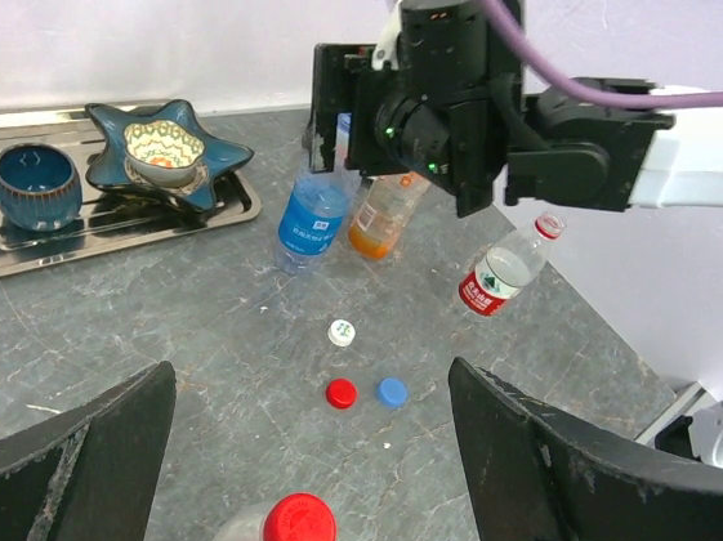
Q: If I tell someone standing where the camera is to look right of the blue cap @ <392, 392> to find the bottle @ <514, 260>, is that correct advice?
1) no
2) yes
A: 2) yes
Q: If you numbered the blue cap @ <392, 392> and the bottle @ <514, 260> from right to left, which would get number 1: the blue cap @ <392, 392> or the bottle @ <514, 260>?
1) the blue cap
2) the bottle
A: 2) the bottle
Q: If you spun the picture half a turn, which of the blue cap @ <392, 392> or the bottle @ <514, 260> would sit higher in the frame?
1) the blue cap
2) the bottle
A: 1) the blue cap
